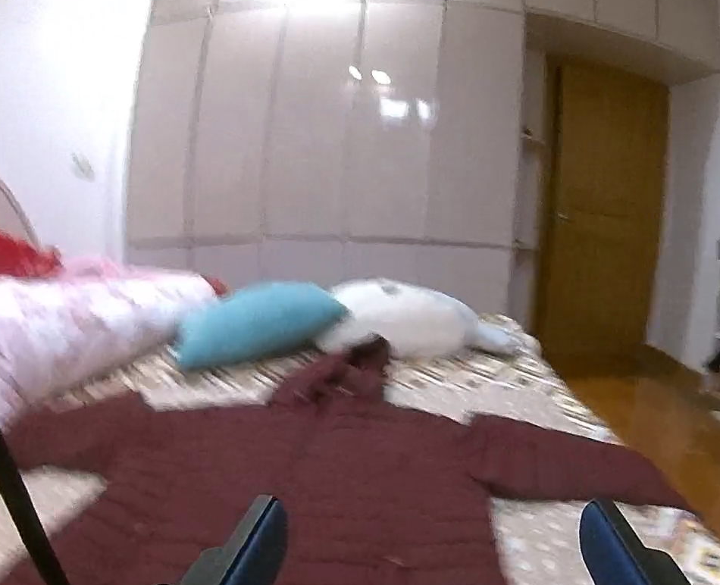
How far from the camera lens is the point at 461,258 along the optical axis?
7.647 feet

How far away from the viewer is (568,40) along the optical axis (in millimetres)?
2401

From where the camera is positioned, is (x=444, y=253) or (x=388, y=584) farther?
(x=444, y=253)

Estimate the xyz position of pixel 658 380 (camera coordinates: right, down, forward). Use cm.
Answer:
(187.6, 50.2, 248.0)

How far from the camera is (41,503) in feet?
1.506

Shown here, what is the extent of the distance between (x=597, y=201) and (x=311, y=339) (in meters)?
2.473

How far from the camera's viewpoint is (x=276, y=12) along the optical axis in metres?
2.188

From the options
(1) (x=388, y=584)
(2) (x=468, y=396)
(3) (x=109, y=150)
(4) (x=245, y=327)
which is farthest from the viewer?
(3) (x=109, y=150)

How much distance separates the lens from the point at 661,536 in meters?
0.388

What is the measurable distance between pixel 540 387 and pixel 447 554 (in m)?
0.613

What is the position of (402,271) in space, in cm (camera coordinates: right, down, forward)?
(21.4, -10.6, 235.7)

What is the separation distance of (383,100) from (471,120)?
0.451m

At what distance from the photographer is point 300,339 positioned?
1.102 metres

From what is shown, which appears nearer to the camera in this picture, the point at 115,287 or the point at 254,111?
the point at 115,287

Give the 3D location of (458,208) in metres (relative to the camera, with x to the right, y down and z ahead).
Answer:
(0.483, -0.430, 2.295)

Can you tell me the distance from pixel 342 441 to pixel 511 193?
1962 millimetres

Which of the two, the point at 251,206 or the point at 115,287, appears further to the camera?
the point at 251,206

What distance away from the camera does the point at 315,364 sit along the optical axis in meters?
0.870

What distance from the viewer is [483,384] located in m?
0.936

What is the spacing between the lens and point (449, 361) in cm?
109.6

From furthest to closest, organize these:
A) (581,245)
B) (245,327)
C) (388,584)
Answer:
(581,245) → (245,327) → (388,584)

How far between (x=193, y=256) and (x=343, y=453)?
2051 mm

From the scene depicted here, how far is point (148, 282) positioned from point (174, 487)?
3.084 feet
